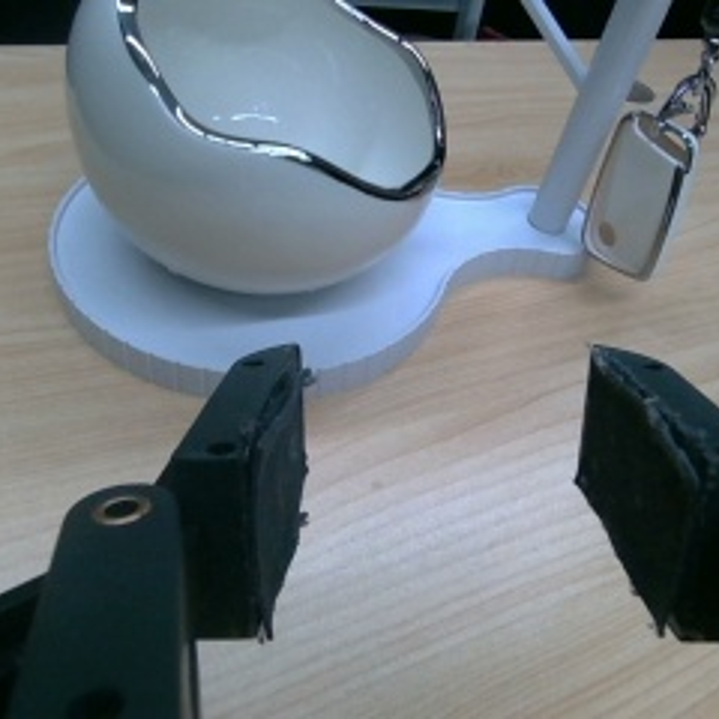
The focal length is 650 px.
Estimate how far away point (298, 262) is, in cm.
22.0
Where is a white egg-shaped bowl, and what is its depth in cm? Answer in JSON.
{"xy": [259, 118], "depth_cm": 27.6}
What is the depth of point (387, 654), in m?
0.187
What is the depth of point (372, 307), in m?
0.265
